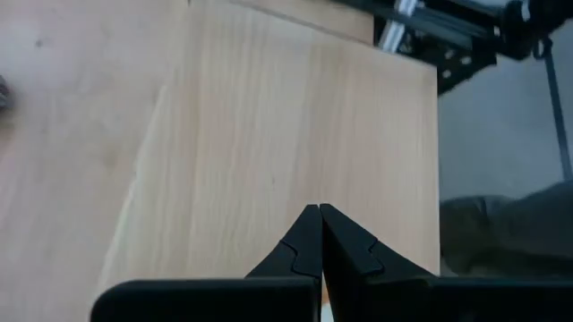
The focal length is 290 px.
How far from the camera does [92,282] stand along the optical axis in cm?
25.9

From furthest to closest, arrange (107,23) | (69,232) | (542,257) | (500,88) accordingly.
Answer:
(500,88) > (542,257) > (107,23) > (69,232)

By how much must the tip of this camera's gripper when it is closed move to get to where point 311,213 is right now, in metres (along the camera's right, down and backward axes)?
(-0.003, -0.003, 0.013)

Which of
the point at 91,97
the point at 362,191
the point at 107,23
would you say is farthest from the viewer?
the point at 107,23

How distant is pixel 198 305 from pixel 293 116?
16.5cm

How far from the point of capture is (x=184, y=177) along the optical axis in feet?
0.537

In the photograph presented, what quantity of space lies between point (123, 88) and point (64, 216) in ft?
0.471

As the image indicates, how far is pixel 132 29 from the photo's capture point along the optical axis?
0.337 meters

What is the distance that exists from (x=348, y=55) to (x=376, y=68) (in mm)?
24

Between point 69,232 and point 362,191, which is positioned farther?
point 69,232

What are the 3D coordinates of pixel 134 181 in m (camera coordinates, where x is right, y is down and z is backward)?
(-0.084, 0.009, -0.157)

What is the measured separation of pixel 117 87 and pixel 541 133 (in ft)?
7.110

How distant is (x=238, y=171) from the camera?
173 millimetres

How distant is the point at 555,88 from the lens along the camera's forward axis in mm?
1845

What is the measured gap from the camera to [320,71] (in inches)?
8.24

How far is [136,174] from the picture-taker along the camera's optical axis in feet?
0.518

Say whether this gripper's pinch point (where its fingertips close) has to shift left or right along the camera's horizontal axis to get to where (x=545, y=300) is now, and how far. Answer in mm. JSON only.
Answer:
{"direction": "right", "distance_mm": 21}

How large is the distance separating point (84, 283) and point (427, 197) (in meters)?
0.299

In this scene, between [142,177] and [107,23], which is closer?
[142,177]

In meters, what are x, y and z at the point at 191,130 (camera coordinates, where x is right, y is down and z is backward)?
(-0.058, -0.020, -0.172)

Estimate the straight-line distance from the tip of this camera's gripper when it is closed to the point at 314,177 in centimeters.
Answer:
7.6

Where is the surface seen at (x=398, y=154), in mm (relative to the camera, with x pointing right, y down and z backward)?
(79, -7, -208)

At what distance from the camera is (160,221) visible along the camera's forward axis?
15.4 centimetres

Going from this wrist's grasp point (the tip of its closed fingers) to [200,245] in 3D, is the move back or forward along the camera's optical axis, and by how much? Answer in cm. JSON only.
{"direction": "forward", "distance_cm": 4.6}

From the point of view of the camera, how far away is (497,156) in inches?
61.17

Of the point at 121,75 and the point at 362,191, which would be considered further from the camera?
the point at 121,75

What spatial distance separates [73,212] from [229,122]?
0.664 feet
